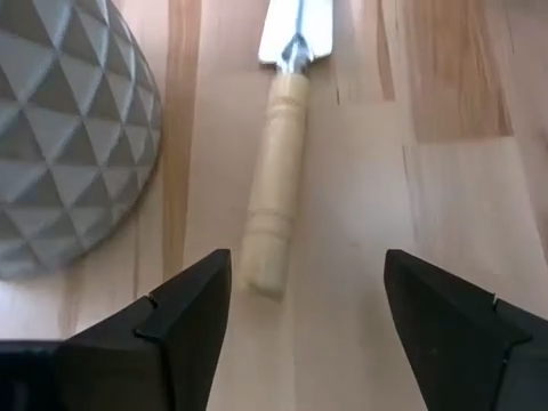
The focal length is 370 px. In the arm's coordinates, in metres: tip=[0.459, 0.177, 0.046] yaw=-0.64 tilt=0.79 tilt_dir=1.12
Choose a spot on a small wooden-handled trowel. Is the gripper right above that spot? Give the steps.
Small wooden-handled trowel: pixel (298, 26)
Where the gripper would land: (319, 293)
Error right in the picture ≈ -0.002 m
Error up in the picture ≈ 0.120 m
Picture right, in the arm's axes = (cos(yaw), sin(yaw)) = (cos(-0.64), sin(-0.64)) = (0.802, -0.597)
Picture up, in the arm's axes = (-sin(yaw), cos(yaw)) = (0.597, 0.802)
Move = error right × picture right + error up × picture up = -0.002 × (0.802, -0.597) + 0.120 × (0.597, 0.802) = (0.070, 0.097) m
New position = tip + move = (0.459, 0.177) + (0.070, 0.097) = (0.529, 0.274) m
Distance to move = √(0.070² + 0.097²) = 0.120 m
Lined up (within 0.02 m)? 0.120 ≥ 0.02, so no
